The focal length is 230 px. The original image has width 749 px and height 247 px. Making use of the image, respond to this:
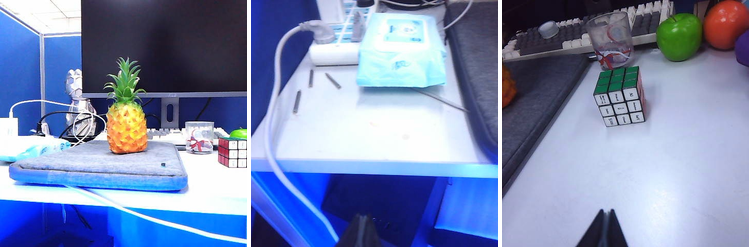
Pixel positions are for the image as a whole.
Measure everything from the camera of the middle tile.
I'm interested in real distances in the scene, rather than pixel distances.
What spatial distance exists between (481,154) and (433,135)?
54mm

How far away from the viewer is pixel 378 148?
0.260 metres

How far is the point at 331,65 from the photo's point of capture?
15.66 inches

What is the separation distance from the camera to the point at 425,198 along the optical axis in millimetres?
486

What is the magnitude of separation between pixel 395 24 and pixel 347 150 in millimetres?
221

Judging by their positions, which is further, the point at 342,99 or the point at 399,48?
the point at 342,99

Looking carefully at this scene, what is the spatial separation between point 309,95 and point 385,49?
12.9 centimetres

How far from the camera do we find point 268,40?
33.5cm

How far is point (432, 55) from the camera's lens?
29.4 centimetres

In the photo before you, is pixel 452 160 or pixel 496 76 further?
pixel 496 76

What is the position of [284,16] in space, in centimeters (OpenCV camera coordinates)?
(-13.9, -16.6, 37.3)

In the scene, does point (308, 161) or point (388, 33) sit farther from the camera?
point (388, 33)

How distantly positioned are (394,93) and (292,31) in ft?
0.619

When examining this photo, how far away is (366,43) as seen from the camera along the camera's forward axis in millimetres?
324

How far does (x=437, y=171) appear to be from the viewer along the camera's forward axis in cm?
24.5

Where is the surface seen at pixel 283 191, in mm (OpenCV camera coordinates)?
(-134, 100, 352)

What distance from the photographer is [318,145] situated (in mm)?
275
